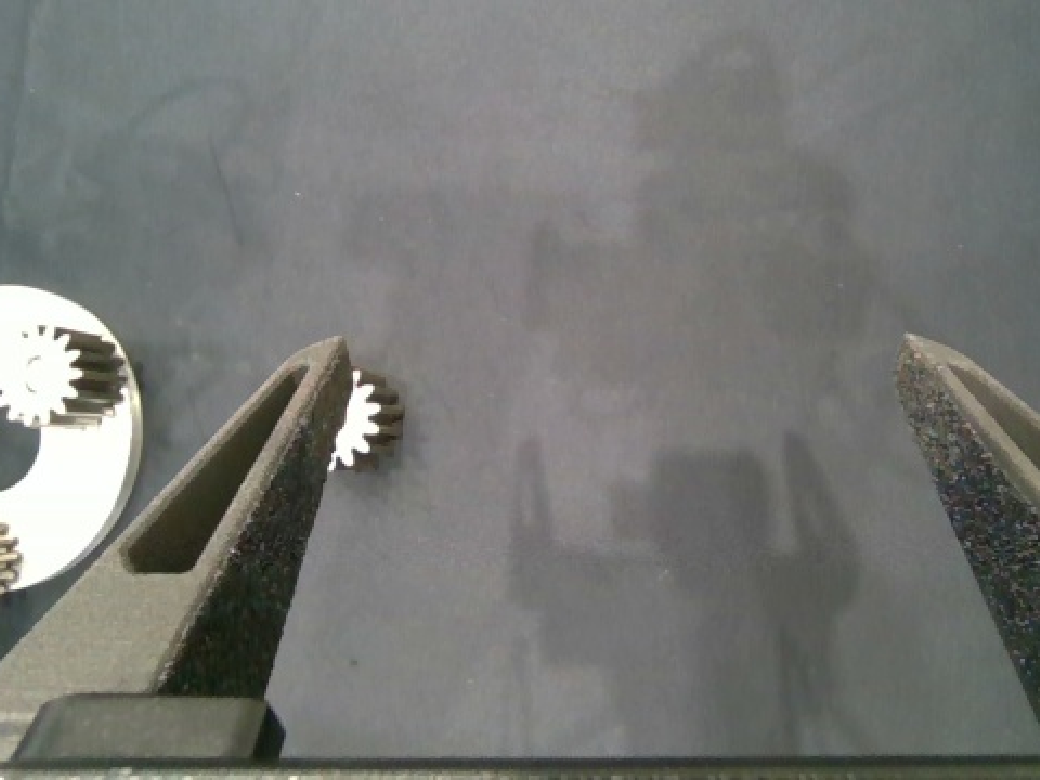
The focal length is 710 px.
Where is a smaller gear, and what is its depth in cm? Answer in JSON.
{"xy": [59, 386], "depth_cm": 27.9}
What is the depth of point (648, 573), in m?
0.272
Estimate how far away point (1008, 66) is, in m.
0.268
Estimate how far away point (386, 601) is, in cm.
28.7
